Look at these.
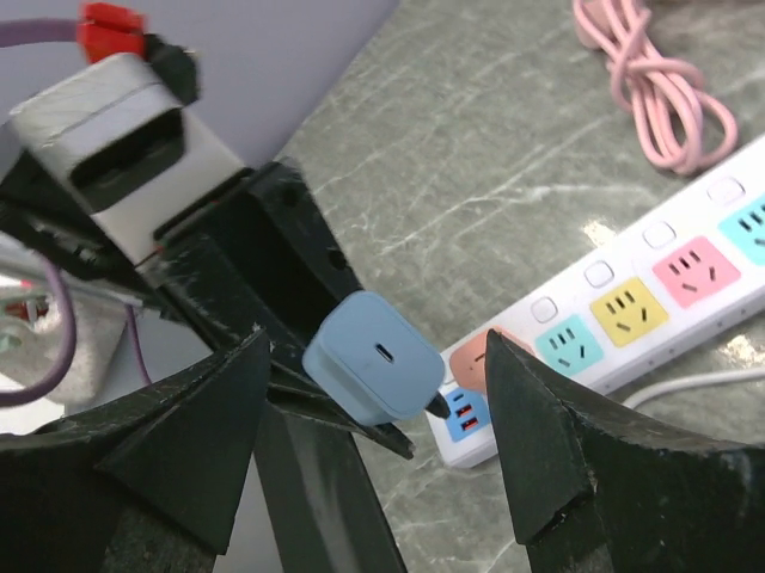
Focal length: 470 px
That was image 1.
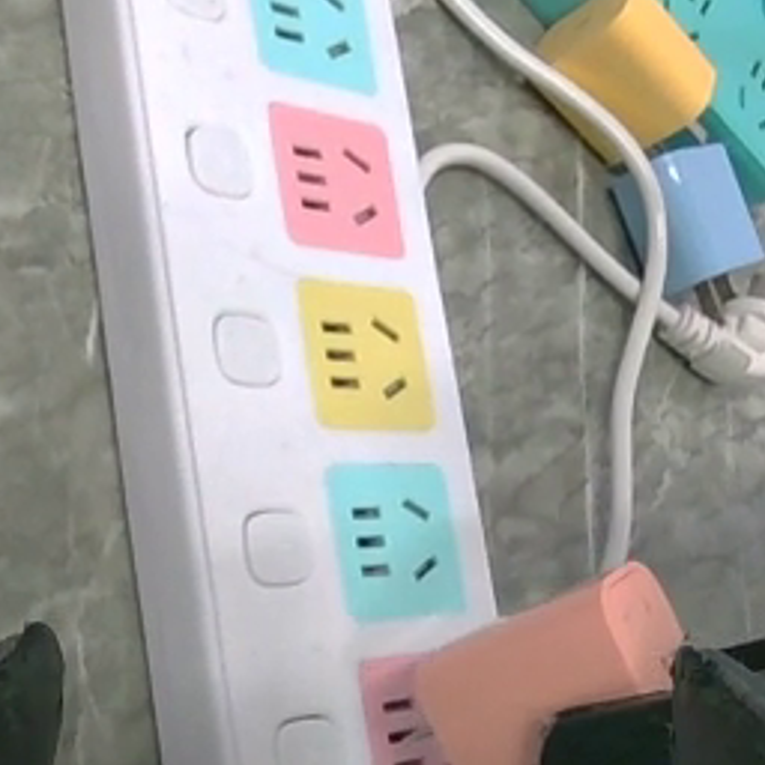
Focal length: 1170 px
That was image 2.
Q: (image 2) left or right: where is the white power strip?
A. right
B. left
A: B
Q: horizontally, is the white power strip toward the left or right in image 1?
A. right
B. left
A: A
